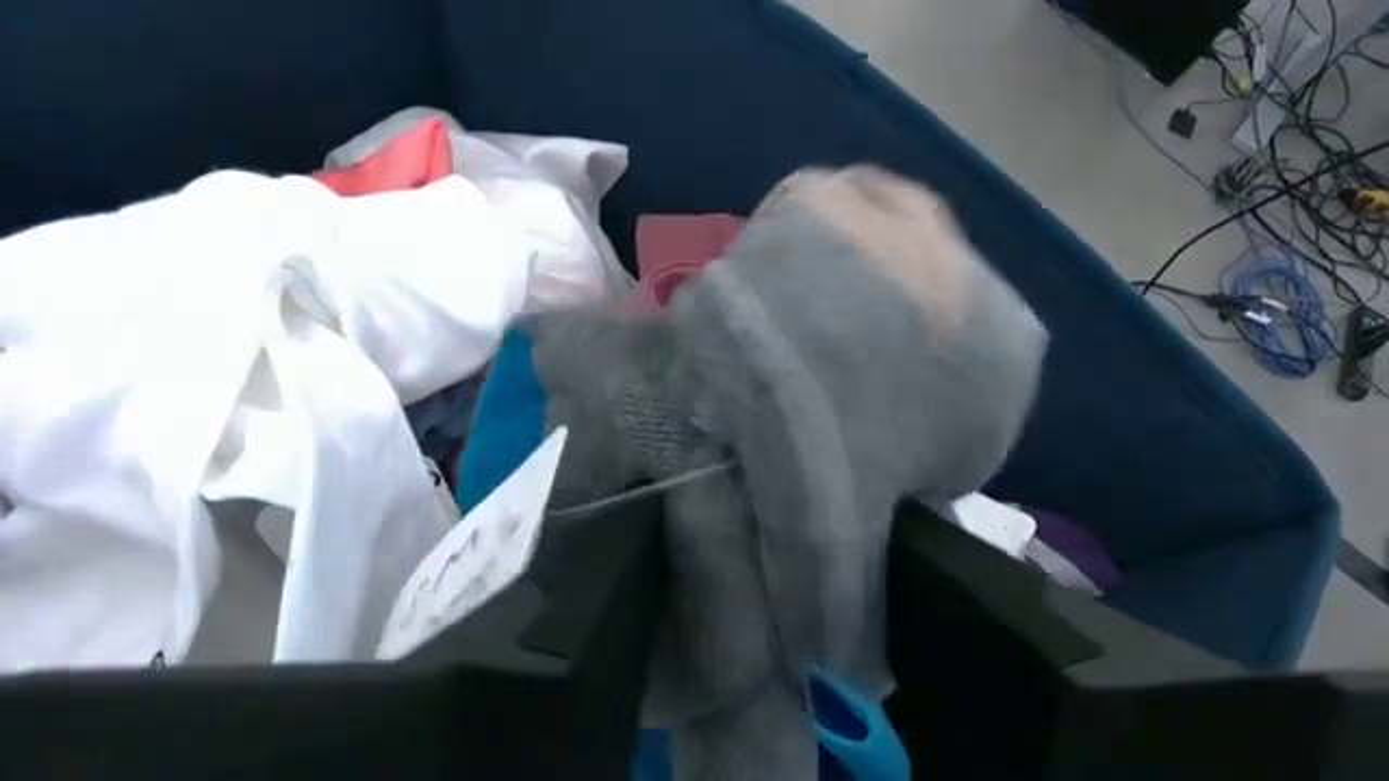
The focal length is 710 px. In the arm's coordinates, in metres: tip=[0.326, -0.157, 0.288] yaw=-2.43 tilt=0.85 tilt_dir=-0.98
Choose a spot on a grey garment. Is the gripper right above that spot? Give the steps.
Grey garment: at (836, 372)
Spot straight below the gripper: (764, 514)
Offset right in the picture ≈ 0.002 m
Offset up in the picture ≈ 0.007 m
Picture right, in the arm's axes = (cos(yaw), sin(yaw)) = (cos(-2.43), sin(-2.43)) = (-0.757, -0.653)
Picture up, in the arm's axes = (-sin(yaw), cos(yaw)) = (0.653, -0.757)
Move = offset right × picture right + offset up × picture up = 0.002 × (-0.757, -0.653) + 0.007 × (0.653, -0.757) = (0.003, -0.007) m
Goal = tip + move = (0.326, -0.157) + (0.003, -0.007) = (0.329, -0.164) m
Distance to move = √(0.003² + (-0.007)²) = 0.008 m
Lined up (within 0.02 m)? 0.008 < 0.02, so yes
